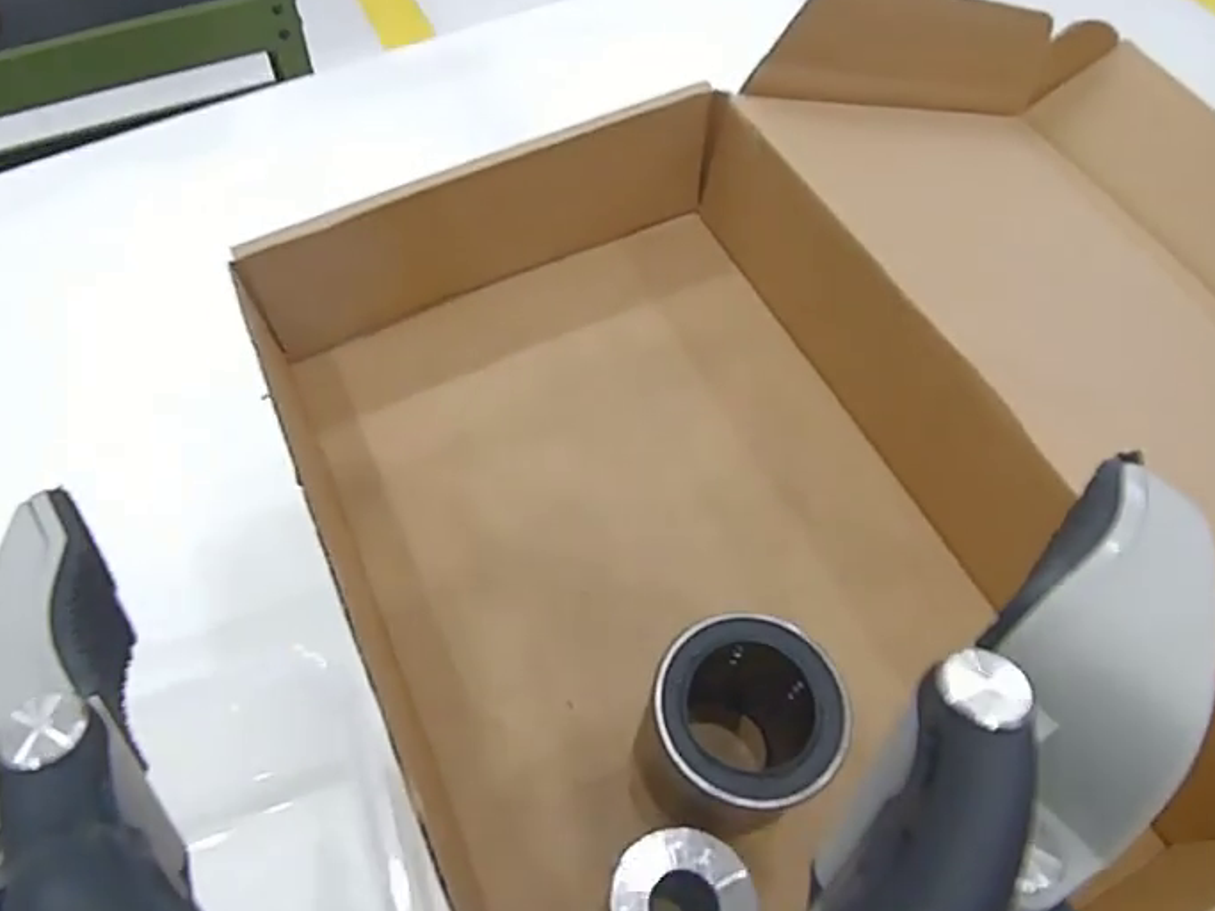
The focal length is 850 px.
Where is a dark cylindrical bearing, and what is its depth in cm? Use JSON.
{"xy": [742, 735], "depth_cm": 25.8}
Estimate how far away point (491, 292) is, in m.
0.38
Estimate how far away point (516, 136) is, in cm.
43.1
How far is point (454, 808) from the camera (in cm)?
27.0
